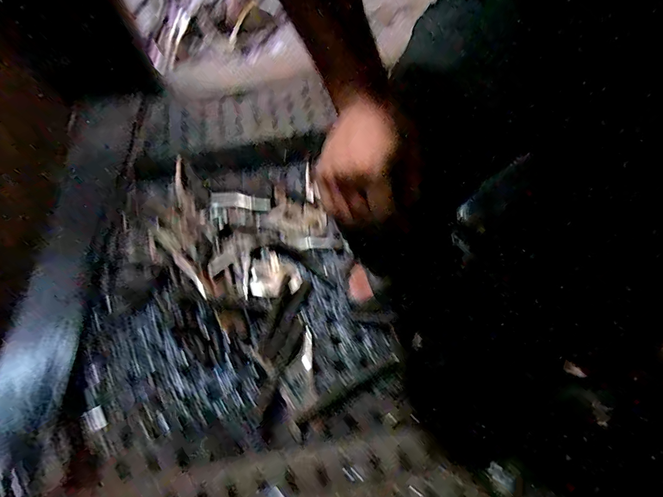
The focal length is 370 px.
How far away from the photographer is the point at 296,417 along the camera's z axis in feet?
2.20

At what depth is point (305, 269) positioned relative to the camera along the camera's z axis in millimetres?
824

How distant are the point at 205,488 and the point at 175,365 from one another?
24.3cm

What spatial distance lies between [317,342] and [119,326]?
42.1 cm

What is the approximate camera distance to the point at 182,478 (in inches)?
24.54

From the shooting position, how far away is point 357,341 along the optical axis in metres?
0.76

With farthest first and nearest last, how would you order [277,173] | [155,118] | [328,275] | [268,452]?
[155,118] → [277,173] → [328,275] → [268,452]

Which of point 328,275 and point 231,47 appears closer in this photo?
point 328,275

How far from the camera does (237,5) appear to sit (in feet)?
6.29

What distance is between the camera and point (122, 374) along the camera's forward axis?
0.75 m

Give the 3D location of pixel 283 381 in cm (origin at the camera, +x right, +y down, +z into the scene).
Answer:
(-9.2, 25.6, 71.1)

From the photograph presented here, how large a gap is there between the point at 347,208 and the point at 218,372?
20.96 inches

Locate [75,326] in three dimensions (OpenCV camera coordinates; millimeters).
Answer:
(-527, 161, 763)

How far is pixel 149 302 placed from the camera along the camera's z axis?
803 millimetres

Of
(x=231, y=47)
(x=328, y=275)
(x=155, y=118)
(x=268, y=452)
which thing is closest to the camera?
(x=268, y=452)

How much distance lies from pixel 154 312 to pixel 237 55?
141.6 centimetres

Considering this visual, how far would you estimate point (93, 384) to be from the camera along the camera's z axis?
73.3 centimetres

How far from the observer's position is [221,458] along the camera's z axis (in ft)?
2.10

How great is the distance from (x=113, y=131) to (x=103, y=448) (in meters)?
0.73

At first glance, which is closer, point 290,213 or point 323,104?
point 290,213

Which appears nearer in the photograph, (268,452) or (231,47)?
(268,452)

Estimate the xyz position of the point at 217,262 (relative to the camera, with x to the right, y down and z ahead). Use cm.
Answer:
(-25.2, 3.2, 81.6)

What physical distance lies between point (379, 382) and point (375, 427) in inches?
3.22
